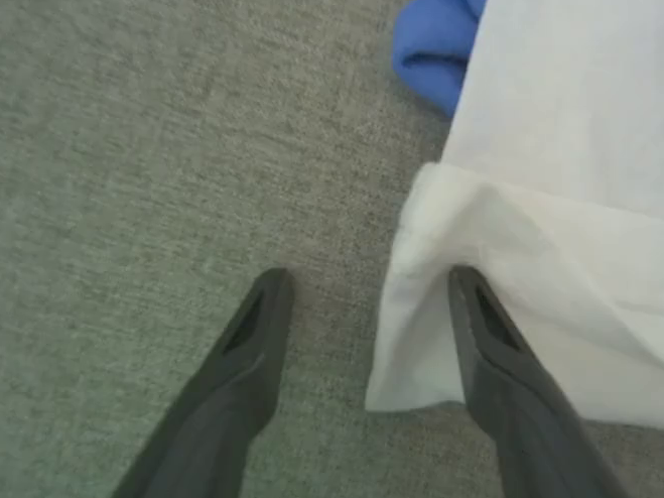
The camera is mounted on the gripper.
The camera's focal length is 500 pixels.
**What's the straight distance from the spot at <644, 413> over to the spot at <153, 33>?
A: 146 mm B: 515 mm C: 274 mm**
A

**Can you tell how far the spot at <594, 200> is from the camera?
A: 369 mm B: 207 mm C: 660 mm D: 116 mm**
D

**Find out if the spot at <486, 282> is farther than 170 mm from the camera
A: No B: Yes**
A

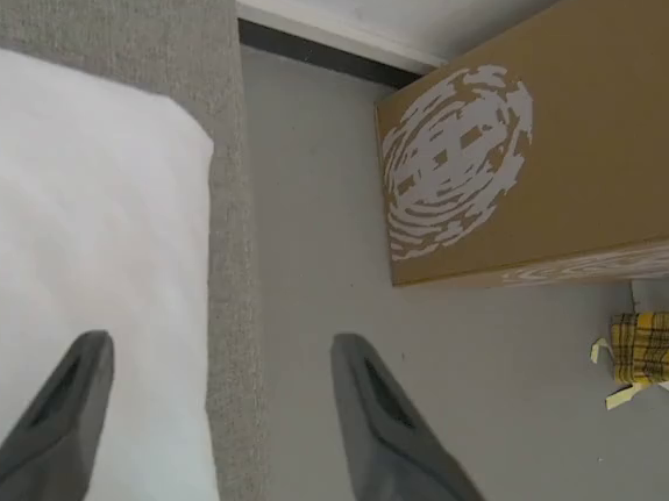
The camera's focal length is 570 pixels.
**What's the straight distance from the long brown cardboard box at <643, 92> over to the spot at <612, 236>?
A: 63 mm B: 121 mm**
B

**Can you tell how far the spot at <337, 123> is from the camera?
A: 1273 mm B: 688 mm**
B

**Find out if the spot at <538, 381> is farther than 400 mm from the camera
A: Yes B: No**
A

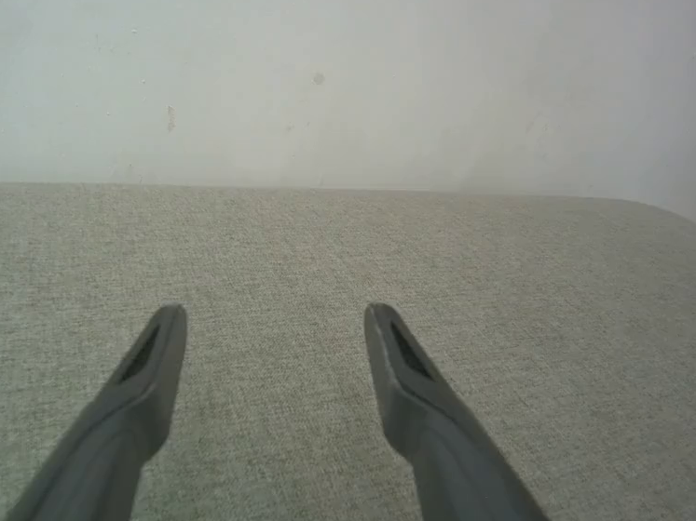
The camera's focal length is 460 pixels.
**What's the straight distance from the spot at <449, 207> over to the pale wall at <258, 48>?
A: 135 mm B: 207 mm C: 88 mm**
B

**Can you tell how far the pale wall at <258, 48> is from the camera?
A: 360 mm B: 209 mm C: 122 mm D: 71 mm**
A

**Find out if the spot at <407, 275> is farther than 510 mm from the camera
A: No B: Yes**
A

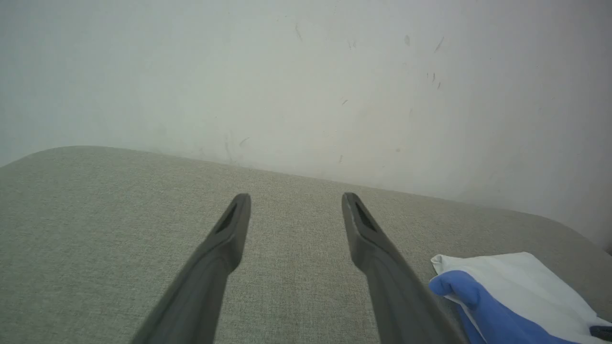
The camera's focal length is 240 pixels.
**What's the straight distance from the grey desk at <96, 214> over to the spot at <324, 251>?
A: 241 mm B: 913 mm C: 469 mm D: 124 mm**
A

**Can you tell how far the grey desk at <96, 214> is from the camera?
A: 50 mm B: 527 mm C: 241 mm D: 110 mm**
C

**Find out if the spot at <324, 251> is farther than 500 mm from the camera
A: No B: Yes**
A

